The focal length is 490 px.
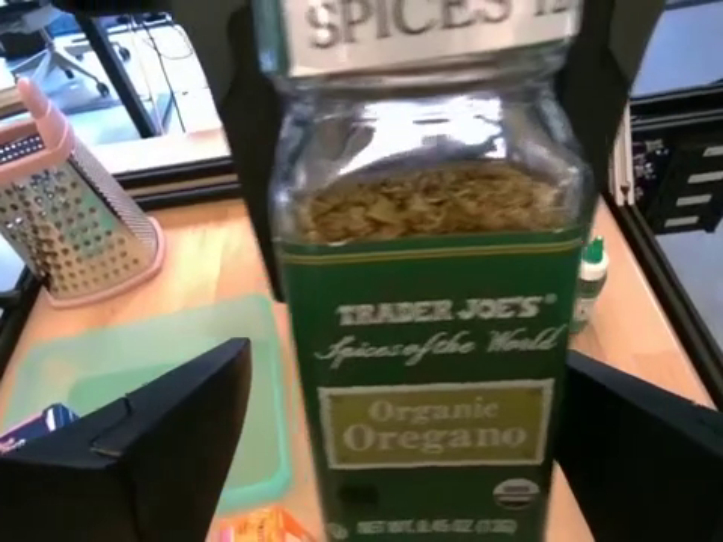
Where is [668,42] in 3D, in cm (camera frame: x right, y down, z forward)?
(140.7, -105.0, 228.1)

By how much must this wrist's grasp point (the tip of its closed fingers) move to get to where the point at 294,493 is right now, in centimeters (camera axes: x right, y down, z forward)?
(-6.5, 17.4, 31.2)

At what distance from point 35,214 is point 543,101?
22.49 inches

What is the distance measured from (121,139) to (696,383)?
101.12 inches

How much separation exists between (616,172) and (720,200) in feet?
0.822

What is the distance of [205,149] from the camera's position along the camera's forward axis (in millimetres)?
746

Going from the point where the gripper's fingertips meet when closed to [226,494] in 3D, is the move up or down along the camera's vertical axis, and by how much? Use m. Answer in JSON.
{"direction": "down", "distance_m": 0.179}

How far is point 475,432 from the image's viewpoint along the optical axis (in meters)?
0.076

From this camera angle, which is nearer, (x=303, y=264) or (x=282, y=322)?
(x=303, y=264)

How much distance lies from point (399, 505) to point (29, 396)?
574 millimetres

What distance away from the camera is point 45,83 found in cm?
285.3

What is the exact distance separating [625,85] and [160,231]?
63.7cm

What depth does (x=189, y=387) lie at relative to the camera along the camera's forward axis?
0.077 m

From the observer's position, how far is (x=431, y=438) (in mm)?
76

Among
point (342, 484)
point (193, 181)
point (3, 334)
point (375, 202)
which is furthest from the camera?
point (193, 181)

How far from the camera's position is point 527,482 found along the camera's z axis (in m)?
0.080

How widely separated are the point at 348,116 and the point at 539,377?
0.149ft

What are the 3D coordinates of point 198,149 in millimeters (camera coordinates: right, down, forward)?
(-255, -188, 749)

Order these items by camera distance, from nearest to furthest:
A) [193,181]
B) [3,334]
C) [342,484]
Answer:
[342,484]
[3,334]
[193,181]

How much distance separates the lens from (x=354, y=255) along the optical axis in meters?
0.064

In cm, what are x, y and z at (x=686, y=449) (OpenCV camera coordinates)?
(4.3, 2.4, 6.5)

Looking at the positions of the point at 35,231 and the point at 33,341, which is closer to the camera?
the point at 35,231

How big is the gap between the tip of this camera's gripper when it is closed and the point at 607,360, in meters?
0.425

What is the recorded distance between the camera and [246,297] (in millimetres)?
560

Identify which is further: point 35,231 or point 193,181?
point 193,181

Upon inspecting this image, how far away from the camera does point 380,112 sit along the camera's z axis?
6.0cm

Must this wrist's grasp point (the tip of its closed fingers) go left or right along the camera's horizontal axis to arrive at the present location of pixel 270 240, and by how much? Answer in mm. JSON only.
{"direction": "left", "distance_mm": 23}
